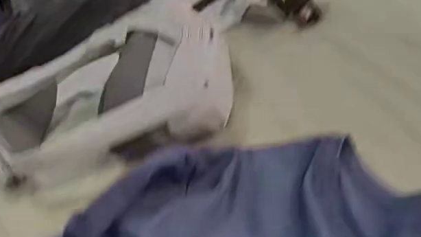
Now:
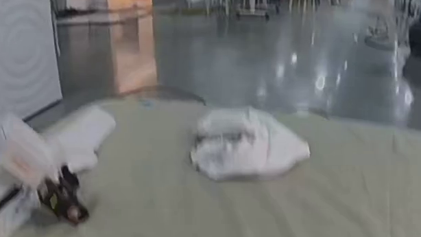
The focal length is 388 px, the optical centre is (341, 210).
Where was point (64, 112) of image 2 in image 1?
out of view
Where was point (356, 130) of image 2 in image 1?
out of view
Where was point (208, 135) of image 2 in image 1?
out of view
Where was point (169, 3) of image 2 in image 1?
out of view
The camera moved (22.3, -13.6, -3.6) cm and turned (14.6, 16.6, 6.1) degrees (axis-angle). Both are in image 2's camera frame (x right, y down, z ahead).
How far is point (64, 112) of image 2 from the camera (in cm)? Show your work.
In image 1: out of view, so can't triangulate
Estimated depth ≈ 194.7 cm
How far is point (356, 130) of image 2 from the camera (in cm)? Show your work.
In image 1: out of view, so can't triangulate
Estimated depth ≈ 94.5 cm
